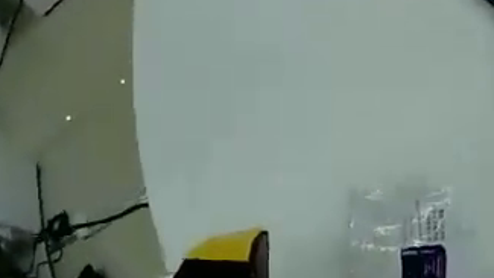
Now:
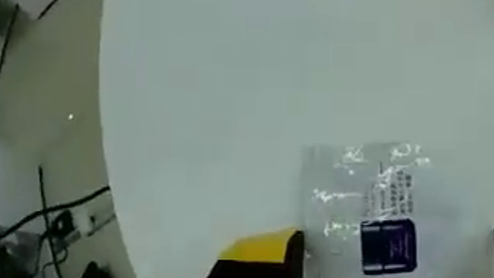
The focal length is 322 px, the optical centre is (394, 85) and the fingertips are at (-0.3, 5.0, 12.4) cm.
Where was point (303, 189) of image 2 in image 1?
[346, 217]
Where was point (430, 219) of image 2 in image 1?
[455, 241]
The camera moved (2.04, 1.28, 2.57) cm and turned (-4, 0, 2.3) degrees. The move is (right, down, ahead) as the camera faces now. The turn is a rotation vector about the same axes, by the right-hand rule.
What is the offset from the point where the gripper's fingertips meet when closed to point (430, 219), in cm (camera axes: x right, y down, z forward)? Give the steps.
Match in image 1: (455, 241)
Lens distortion: too large to triangulate
Estimated depth ≈ 12.7 cm
Right of the camera ≈ 1.5 cm
Down from the camera ≈ 5.6 cm
Offset = (right, down, depth) - fingertips = (1.5, 5.6, 12.7) - (-0.3, 5.0, 12.4) = (1.8, 0.6, 0.3) cm
Between the fingers? yes
